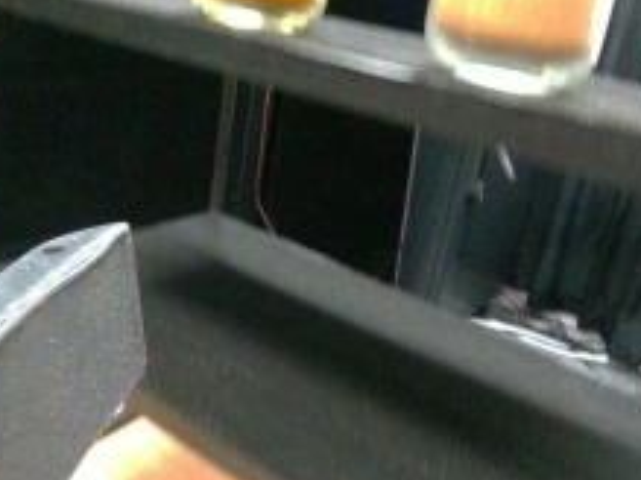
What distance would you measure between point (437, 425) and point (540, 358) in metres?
0.104

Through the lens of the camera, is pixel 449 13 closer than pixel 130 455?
Yes

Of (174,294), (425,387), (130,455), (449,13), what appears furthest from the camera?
(130,455)

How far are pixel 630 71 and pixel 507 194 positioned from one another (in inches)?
22.02

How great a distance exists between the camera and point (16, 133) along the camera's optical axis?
113.7 centimetres

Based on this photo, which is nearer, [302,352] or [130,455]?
[302,352]

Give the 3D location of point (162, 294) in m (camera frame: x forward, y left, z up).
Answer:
(0.372, 0.088, -0.030)

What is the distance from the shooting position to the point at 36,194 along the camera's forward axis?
1216mm

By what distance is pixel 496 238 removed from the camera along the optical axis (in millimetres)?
2041

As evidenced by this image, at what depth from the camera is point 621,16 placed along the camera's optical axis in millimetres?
1891

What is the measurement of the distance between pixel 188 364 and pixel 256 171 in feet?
4.029

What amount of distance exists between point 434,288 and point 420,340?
1488 millimetres

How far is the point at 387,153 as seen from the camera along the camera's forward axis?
1.734 m

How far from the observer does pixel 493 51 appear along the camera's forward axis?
181 millimetres

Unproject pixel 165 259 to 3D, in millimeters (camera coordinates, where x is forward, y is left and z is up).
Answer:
(415, 97, -11)

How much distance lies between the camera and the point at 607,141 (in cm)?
15.5

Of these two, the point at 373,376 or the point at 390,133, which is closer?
the point at 373,376

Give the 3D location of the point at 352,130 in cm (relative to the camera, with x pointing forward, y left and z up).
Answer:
(164.6, -8.7, 28.6)

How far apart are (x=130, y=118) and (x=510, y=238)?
1359mm

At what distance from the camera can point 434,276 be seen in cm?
180.2

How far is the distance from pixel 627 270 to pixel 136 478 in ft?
6.102

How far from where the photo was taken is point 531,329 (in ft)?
6.825

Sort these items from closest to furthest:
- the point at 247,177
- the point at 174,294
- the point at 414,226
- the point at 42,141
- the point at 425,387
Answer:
1. the point at 425,387
2. the point at 174,294
3. the point at 42,141
4. the point at 247,177
5. the point at 414,226
